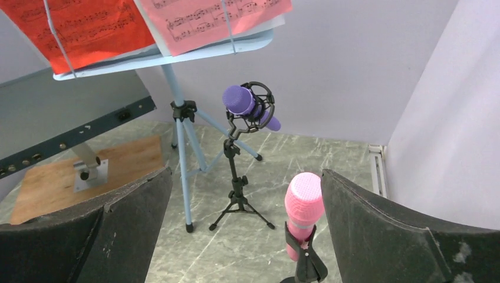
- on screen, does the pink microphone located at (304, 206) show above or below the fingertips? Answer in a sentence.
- In the picture, the pink microphone located at (304, 206) is below the fingertips.
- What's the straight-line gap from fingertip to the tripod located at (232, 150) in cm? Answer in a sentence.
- The Euclidean distance from the gripper fingertips to the tripod located at (232, 150) is 34.4 centimetres.
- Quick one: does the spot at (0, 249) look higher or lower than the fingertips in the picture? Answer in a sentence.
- The spot at (0, 249) is lower in the picture.
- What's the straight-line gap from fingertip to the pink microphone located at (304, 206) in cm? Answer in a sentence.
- The Euclidean distance from the gripper fingertips to the pink microphone located at (304, 206) is 13.2 centimetres.
